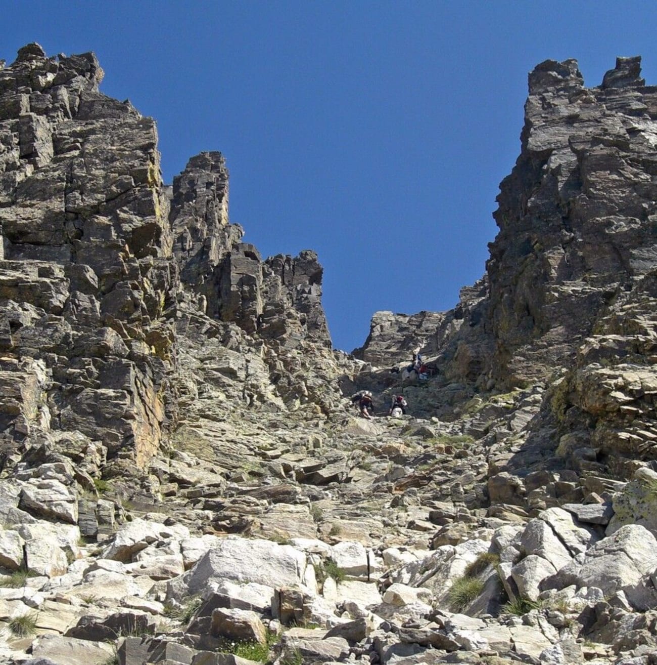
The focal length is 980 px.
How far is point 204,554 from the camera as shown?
13.8m

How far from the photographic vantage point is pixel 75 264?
29.3 m

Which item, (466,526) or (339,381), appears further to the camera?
(339,381)

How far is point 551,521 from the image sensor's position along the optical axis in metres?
14.0

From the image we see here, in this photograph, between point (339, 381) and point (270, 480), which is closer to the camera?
point (270, 480)

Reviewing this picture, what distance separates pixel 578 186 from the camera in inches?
1700

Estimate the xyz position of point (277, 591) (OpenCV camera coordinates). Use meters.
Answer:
(-0.62, 3.15, 11.93)

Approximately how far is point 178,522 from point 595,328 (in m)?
16.6

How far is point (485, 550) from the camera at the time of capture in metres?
14.7

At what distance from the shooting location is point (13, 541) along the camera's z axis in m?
14.8

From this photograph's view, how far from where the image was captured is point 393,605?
1266cm

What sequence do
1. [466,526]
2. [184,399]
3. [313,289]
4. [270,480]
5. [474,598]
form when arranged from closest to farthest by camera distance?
[474,598] → [466,526] → [270,480] → [184,399] → [313,289]

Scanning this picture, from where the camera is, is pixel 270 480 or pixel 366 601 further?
pixel 270 480

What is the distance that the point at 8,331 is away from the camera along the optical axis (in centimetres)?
2512

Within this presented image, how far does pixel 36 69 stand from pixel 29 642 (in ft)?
100

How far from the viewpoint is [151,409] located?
2672 cm

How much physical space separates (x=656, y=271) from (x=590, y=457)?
11910 mm

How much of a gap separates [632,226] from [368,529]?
25.2 meters

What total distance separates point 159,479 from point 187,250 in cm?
2809

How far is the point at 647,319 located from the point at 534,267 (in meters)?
13.7

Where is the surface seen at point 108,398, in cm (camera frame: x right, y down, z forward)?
(-549, 163, 2445)

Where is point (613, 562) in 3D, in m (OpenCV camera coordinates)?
(3.50, 2.82, 12.04)

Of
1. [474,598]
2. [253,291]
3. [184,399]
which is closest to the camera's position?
[474,598]
